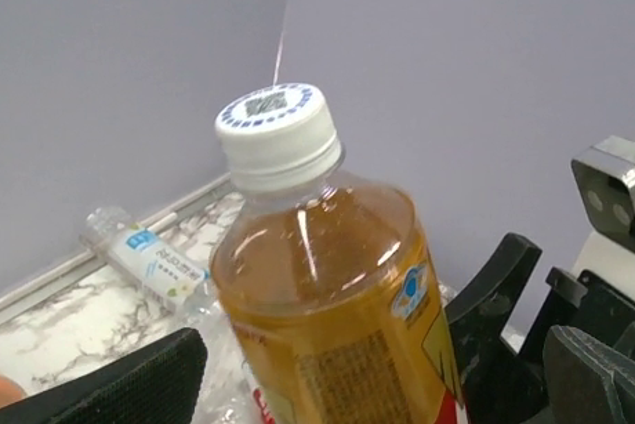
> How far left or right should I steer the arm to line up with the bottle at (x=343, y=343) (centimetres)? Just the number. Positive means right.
-0.9
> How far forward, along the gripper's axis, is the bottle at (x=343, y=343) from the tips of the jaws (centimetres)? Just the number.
0.9
